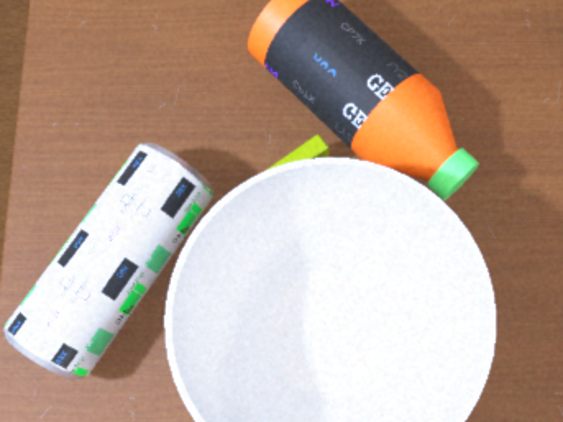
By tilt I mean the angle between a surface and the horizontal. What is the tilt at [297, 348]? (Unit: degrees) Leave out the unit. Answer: 0
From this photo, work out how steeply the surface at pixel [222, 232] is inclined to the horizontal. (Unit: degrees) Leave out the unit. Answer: 76
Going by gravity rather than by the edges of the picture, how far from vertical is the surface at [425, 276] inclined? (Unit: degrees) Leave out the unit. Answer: 33
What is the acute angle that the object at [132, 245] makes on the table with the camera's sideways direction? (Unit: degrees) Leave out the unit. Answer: 56
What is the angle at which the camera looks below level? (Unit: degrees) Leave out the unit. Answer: 74
